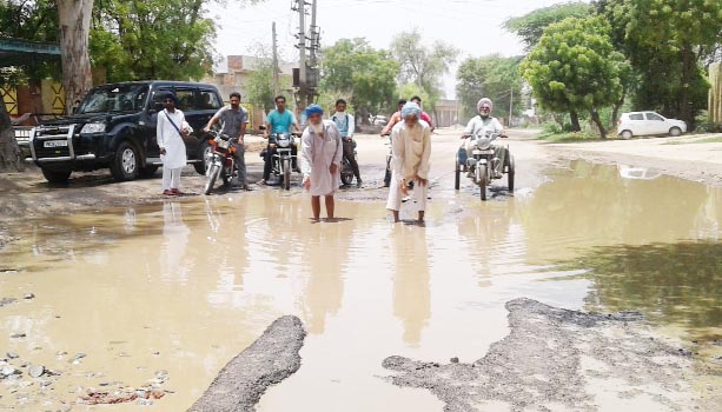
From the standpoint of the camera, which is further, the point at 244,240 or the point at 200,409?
the point at 244,240

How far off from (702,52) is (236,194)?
29.5 m

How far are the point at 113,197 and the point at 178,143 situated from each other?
1.42m

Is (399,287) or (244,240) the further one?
(244,240)

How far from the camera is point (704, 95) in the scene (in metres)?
34.8

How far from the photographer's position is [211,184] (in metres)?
12.1

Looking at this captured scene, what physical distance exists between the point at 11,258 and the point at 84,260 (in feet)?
2.58

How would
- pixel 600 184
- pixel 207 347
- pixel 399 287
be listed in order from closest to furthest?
pixel 207 347
pixel 399 287
pixel 600 184

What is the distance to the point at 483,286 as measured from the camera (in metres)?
5.34

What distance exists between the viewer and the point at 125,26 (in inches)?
999

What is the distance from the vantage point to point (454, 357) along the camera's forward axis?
3729 millimetres

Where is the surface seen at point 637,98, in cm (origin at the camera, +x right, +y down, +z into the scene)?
(1513, -589, 3647)

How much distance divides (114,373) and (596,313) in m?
3.08

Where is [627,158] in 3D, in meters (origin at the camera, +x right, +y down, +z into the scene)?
(8.23, -1.47, 20.62)

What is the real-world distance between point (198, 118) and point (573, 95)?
23330 mm

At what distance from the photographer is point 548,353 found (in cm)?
378

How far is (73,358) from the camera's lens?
12.1 ft

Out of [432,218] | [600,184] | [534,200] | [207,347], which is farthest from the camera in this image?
[600,184]

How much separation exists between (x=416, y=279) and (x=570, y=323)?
5.13 feet

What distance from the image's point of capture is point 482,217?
30.1ft

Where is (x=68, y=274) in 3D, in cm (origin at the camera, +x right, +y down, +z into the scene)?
(-253, 60, 579)

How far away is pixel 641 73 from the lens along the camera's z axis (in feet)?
117

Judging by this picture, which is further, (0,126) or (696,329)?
(0,126)
